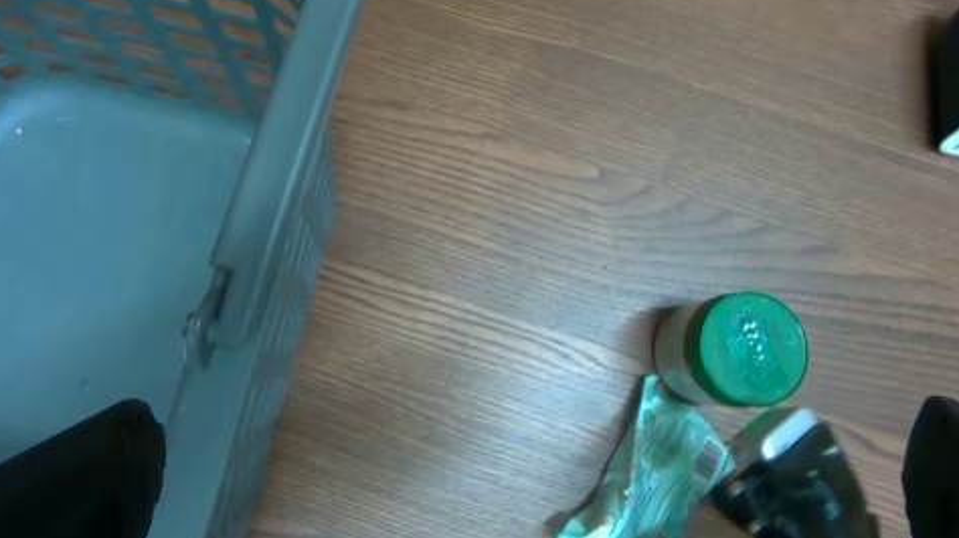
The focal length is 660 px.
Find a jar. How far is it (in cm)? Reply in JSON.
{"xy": [733, 338], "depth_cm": 37.4}
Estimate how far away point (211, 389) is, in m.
0.176
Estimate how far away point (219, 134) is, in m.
0.425
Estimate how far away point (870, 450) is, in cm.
45.3
